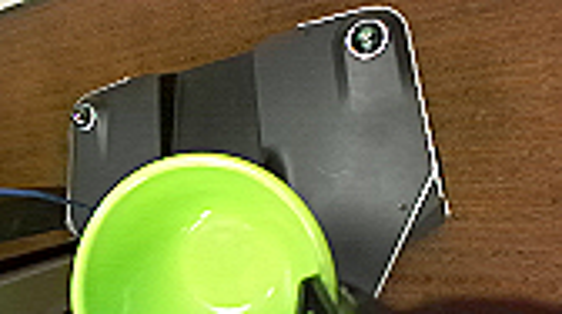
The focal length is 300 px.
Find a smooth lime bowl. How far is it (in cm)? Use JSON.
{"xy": [202, 242], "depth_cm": 17.0}
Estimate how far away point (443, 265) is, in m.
0.571
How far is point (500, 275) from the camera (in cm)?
54.4
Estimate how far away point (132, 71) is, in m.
0.787
